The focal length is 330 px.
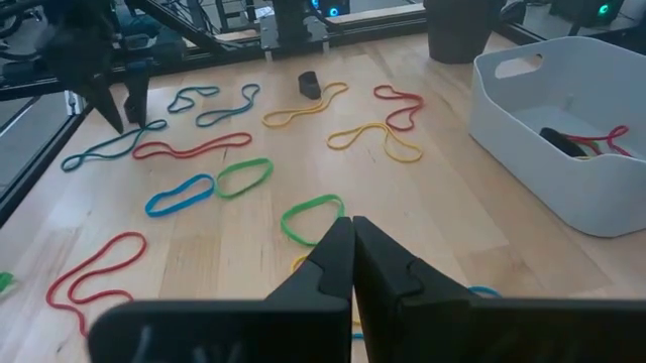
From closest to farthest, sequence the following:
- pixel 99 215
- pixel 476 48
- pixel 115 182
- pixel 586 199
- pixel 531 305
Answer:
pixel 531 305, pixel 586 199, pixel 99 215, pixel 115 182, pixel 476 48

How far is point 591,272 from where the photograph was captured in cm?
23.4

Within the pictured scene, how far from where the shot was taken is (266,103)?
0.48 meters

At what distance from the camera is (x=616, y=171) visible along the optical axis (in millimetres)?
213

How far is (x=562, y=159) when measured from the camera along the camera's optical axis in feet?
0.82

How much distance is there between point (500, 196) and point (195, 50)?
0.58m

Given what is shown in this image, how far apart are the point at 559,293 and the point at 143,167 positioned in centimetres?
42.3

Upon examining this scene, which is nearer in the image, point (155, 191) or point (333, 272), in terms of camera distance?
point (333, 272)

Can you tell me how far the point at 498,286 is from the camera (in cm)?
23.3

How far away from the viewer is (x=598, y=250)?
9.73 inches

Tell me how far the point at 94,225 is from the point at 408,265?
0.35m

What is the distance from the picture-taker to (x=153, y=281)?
266 mm

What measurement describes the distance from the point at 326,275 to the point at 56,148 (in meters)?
0.53

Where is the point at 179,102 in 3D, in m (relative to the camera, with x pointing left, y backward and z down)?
(0.226, -0.516, -0.127)

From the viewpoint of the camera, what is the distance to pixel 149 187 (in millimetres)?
360

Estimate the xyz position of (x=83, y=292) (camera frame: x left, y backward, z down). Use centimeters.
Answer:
(19.5, -26.4, 9.0)

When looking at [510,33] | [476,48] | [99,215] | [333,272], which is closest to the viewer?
[333,272]

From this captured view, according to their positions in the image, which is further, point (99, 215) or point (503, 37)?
point (503, 37)

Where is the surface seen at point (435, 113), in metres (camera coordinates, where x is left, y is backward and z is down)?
(-0.144, -0.416, -0.088)

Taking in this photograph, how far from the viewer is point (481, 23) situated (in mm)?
476

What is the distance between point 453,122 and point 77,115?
0.56 meters

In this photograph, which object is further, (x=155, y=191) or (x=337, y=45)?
(x=337, y=45)

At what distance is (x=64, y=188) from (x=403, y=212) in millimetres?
380
